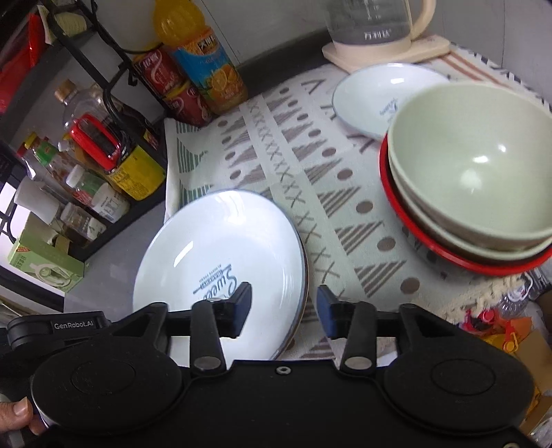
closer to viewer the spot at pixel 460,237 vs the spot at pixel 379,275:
the spot at pixel 460,237
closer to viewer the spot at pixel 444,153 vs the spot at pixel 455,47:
the spot at pixel 444,153
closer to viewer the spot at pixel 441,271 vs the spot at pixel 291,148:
the spot at pixel 441,271
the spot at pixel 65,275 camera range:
37.5cm
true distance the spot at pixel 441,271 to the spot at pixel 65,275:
61.2cm
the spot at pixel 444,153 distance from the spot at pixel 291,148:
19.9cm
